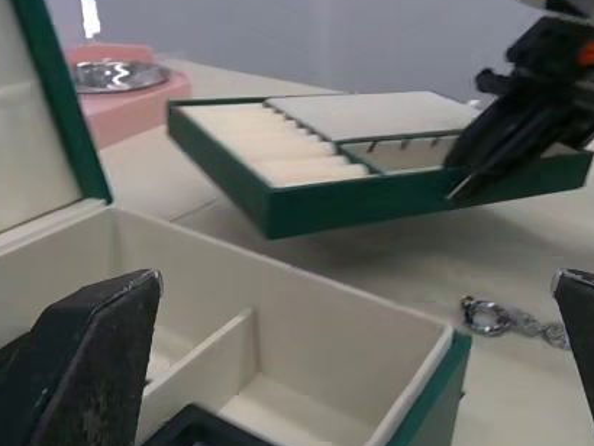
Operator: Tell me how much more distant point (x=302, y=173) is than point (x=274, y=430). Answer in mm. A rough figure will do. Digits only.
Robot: 70
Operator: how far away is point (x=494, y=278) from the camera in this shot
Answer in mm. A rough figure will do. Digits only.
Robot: 323
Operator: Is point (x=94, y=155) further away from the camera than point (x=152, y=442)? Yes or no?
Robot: Yes
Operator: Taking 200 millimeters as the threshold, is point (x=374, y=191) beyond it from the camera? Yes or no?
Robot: Yes
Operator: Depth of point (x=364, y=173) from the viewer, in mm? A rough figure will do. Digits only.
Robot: 298
